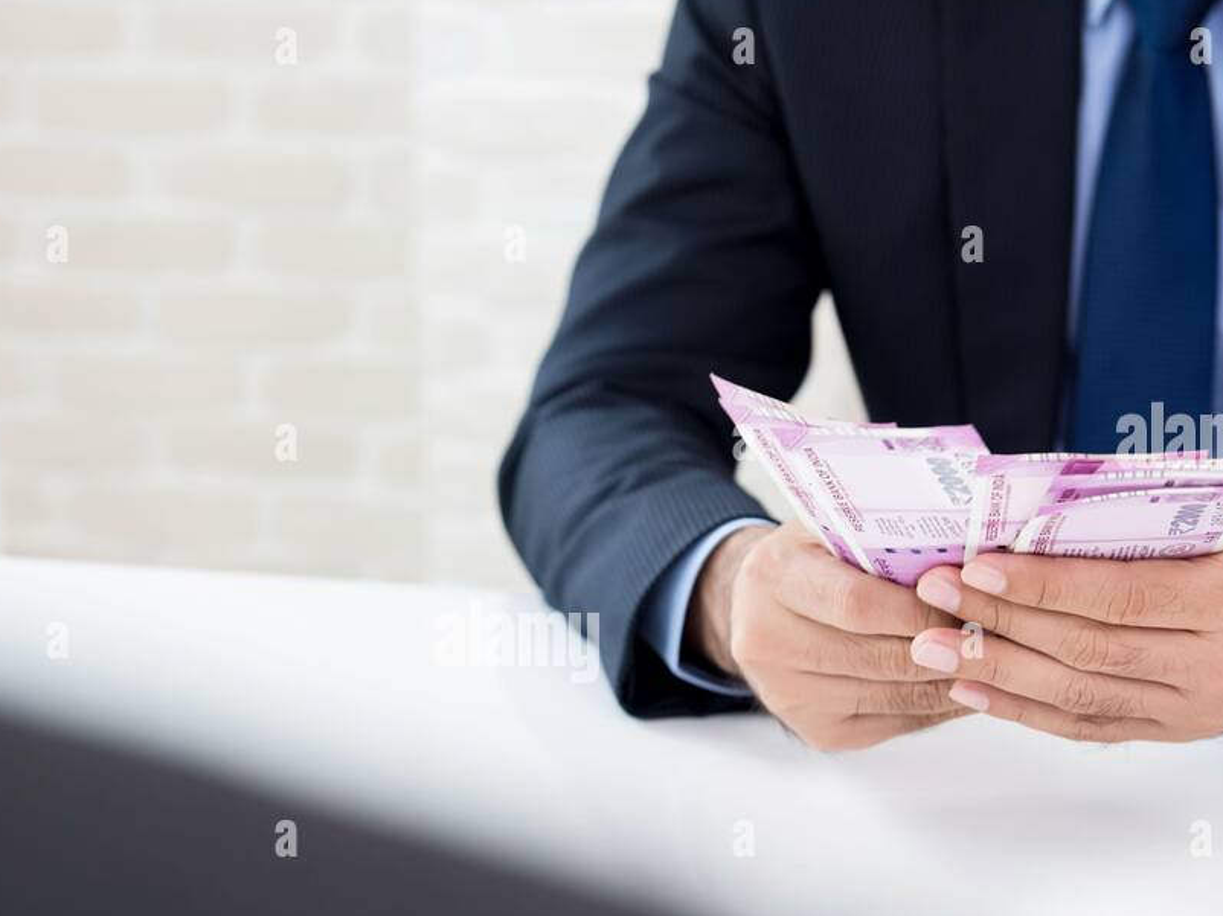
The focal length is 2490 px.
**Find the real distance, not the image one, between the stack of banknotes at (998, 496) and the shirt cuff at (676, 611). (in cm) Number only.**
22

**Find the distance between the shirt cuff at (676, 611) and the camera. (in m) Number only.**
1.03

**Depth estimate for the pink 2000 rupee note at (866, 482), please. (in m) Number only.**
0.84

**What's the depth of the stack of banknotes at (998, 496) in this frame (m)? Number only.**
0.83

